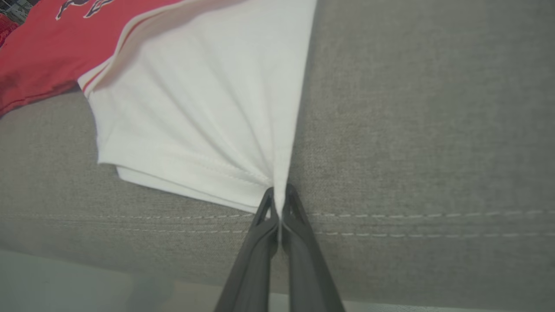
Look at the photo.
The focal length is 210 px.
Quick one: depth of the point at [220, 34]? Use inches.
4.1 in
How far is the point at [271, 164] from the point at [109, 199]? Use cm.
9.7 cm
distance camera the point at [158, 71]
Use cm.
11.4 cm
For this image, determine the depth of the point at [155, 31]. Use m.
0.115 m
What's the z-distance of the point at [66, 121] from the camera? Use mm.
140 mm
